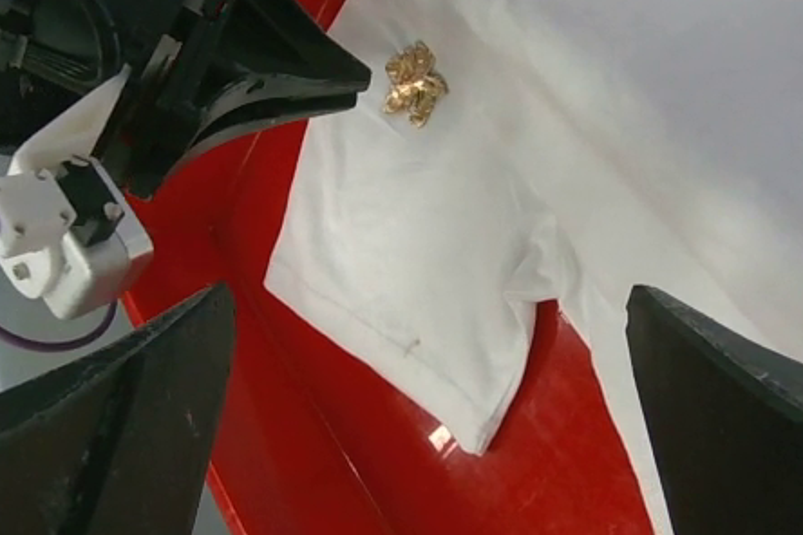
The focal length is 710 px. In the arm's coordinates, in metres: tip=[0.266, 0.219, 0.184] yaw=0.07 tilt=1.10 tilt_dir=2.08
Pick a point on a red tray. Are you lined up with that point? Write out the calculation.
Red tray: pixel (373, 530)
Spot straight below the gripper: (704, 280)
Gap right in the picture ≈ -0.180 m
Gap up in the picture ≈ -0.137 m
Picture right, in the arm's axes = (cos(yaw), sin(yaw)) = (cos(0.07), sin(0.07)) = (0.998, 0.070)
Picture up, in the arm's axes = (-sin(yaw), cos(yaw)) = (-0.070, 0.998)
Move = gap right × picture right + gap up × picture up = -0.180 × (0.998, 0.070) + (-0.137) × (-0.070, 0.998) = (-0.170, -0.149) m
Goal = tip + move = (0.266, 0.219) + (-0.170, -0.149) = (0.096, 0.070) m
Distance to move = √((-0.170)² + (-0.149)²) = 0.226 m
Lined up (within 0.02 m)? 0.226 ≥ 0.02, so no
